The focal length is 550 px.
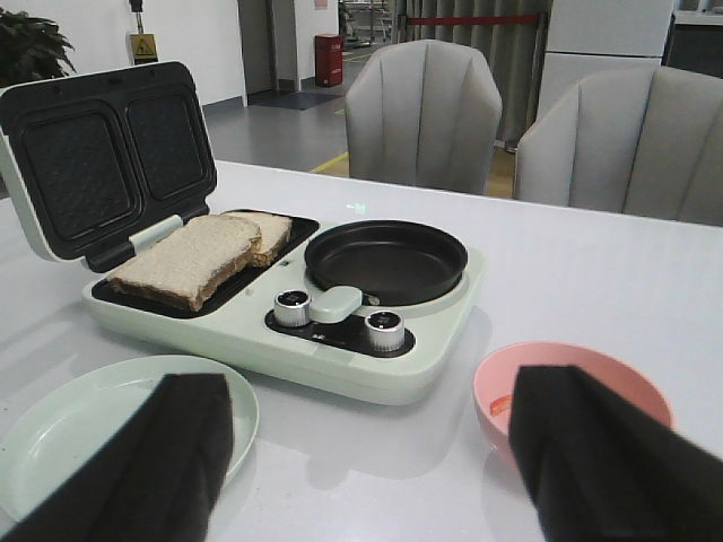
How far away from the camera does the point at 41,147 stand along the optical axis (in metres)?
0.511

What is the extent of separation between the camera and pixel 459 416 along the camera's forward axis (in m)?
0.459

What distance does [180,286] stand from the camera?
0.504m

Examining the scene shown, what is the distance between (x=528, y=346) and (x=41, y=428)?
386 mm

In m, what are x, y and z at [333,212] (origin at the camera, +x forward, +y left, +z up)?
(0.877, 0.039, 0.071)

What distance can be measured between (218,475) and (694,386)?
512mm

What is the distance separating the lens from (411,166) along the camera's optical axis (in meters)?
1.888

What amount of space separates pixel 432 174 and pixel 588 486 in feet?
6.054

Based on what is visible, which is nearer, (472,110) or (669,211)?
(669,211)

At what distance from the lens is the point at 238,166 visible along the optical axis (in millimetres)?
1097

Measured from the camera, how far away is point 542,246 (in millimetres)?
757

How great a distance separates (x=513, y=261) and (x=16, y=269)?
631 mm

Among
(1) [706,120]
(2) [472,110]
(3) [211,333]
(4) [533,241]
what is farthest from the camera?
(2) [472,110]

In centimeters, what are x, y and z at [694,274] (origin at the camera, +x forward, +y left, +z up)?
(68.3, -40.9, -2.1)

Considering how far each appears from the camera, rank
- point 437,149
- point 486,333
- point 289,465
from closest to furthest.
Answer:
point 289,465 < point 486,333 < point 437,149

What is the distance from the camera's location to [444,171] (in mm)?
1851

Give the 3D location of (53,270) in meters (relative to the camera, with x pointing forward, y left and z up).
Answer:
(0.703, 0.382, -0.016)

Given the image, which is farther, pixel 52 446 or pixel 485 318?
pixel 485 318

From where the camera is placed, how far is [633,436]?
0.077 meters

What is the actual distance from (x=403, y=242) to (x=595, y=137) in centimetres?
84.1

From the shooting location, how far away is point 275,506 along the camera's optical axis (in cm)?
38.1

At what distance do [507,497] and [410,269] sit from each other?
25.0 cm

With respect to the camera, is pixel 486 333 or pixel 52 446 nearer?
pixel 52 446
